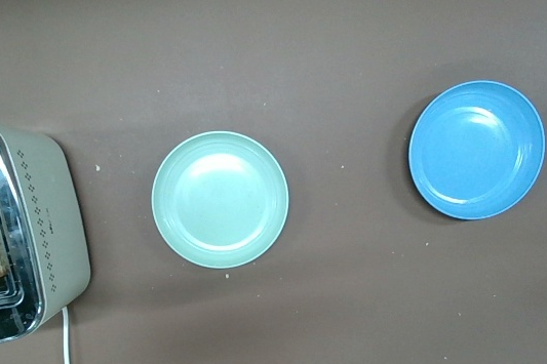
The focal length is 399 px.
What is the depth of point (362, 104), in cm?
58.6
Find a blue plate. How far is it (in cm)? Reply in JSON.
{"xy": [476, 151], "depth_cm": 59.0}
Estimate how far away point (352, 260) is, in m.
0.619
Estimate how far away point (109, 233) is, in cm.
61.0
